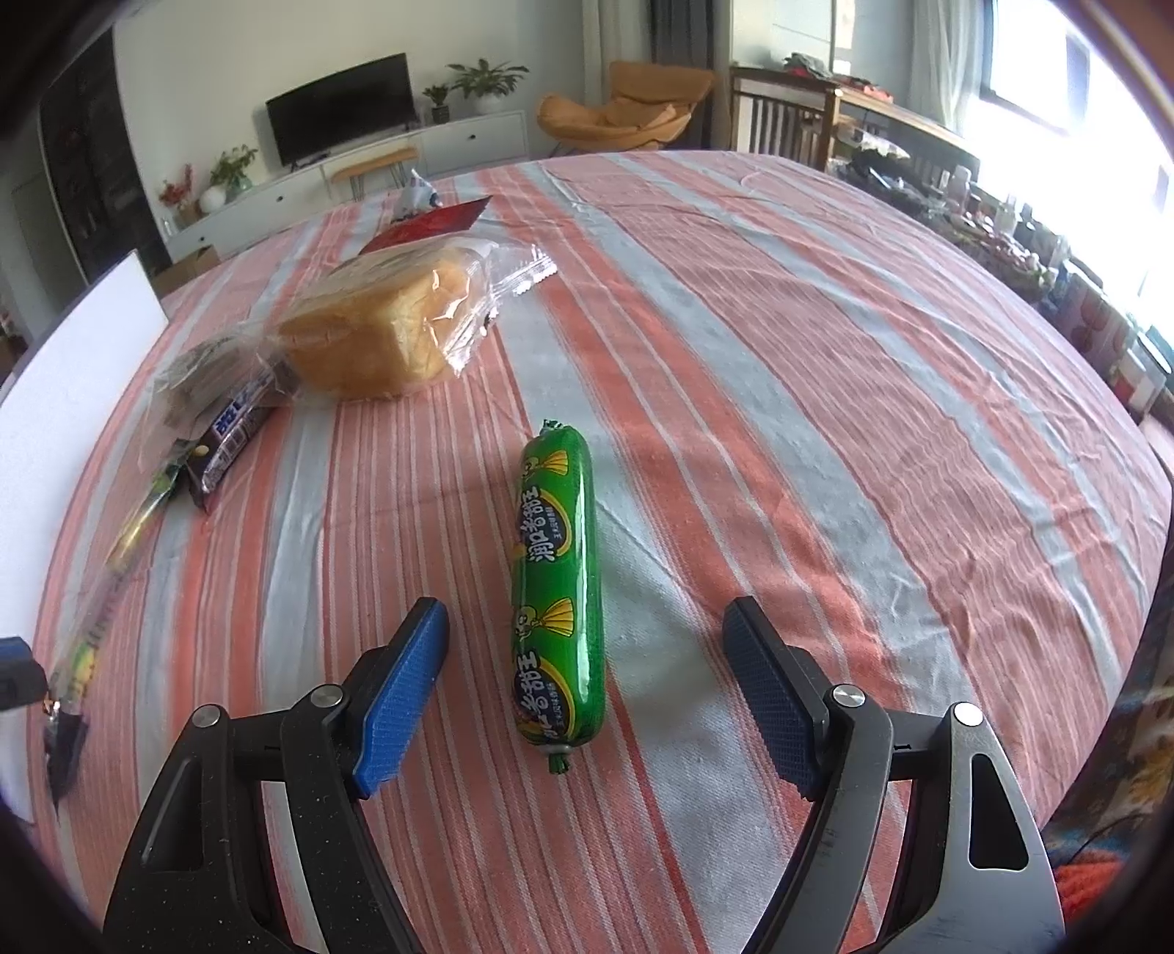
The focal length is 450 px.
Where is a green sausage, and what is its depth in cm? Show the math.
Pixel: (558, 580)
Endpoints: (512, 598), (602, 596)
Size in the image = √((602 − 512)² + (598 − 596)²) = 90 px
Actual size ≈ 2.2 cm
Distance from the camera = focal length × actual size ÷ size in the image = 450 × 2.2 ÷ 90 = 11.0 cm
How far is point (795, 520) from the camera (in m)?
0.138
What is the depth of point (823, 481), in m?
0.147
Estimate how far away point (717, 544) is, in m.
0.136
